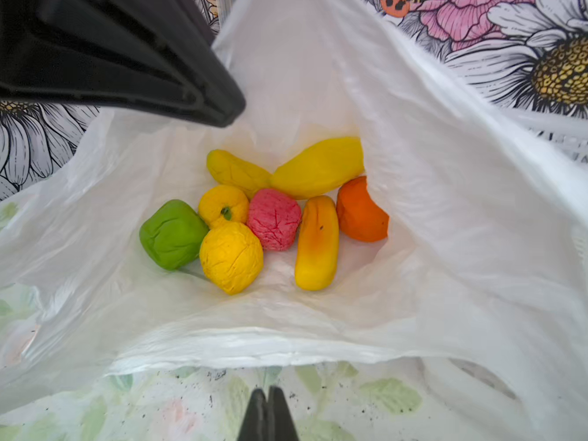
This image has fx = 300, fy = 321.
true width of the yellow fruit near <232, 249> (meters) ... 0.07
